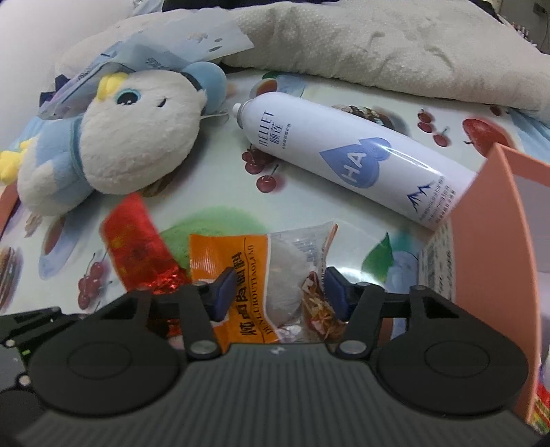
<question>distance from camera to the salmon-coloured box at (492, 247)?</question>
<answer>8.0 centimeters</answer>
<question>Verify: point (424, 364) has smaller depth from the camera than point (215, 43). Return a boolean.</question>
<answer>true</answer>
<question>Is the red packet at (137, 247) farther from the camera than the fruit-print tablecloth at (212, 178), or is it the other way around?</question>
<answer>the fruit-print tablecloth</answer>
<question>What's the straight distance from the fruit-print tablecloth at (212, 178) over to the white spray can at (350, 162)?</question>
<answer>12.7 centimeters</answer>
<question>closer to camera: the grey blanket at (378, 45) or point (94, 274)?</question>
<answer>point (94, 274)</answer>
